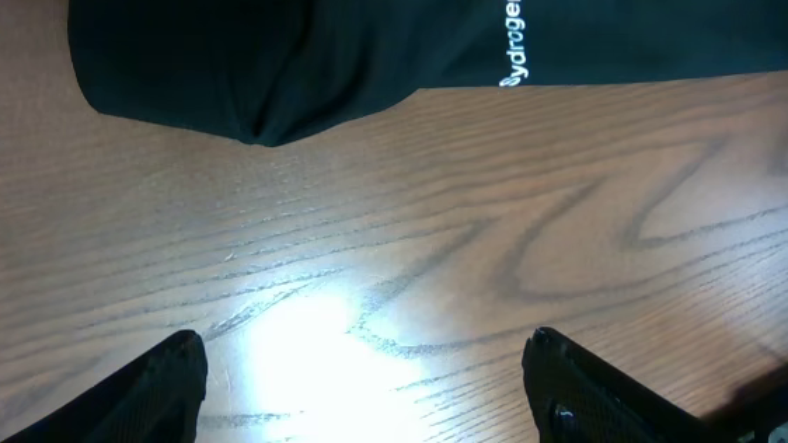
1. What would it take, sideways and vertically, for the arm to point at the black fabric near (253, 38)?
Left 2.1 inches, then up 1.7 inches
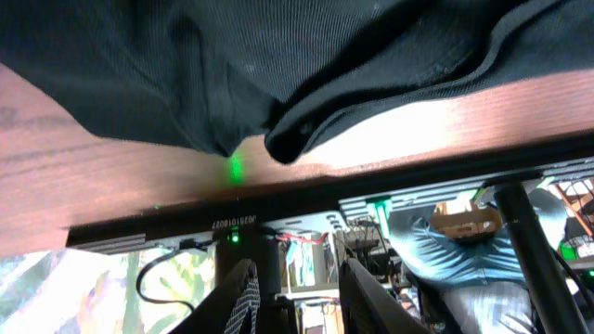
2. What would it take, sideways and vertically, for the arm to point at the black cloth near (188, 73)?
Left 1.6 inches, then up 2.1 inches
